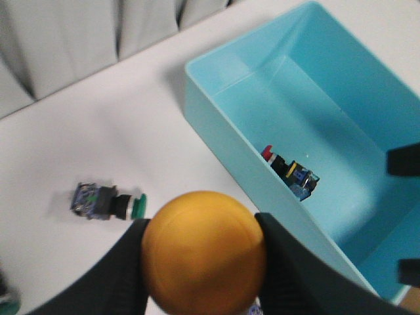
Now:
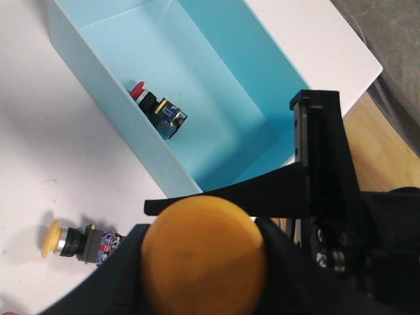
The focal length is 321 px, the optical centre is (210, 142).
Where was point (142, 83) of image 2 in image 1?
[269, 146]
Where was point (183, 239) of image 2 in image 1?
moved
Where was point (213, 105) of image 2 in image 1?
[341, 163]
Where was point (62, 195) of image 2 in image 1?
hidden
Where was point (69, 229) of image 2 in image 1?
hidden
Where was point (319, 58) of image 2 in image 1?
out of view
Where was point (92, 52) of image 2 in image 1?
[233, 126]
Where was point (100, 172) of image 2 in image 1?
hidden
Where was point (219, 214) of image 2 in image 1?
moved
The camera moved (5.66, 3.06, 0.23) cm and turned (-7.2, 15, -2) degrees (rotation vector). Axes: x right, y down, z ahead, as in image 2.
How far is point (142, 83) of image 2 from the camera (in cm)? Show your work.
Same point in image 1: (269, 146)
Lens distortion: small
Corrected for the turn = (269, 146) rotated by (7.2, -15, 2) degrees = (185, 106)
Parallax in x = 185 − 142 = 43 px
Pixels from centre = 185 − 210 = -25 px
Depth = (focal length × move right − pixels from centre × move ahead) / parallax = (321 × 5.66 − (-25) × 0.23) / 43 = (1816.86 − (-5.75)) / 43 = 1822.61 / 43 = 42.4 cm
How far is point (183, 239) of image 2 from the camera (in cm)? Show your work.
Same point in image 1: it moved, so can't triangulate
Depth ≈ 8.8 cm
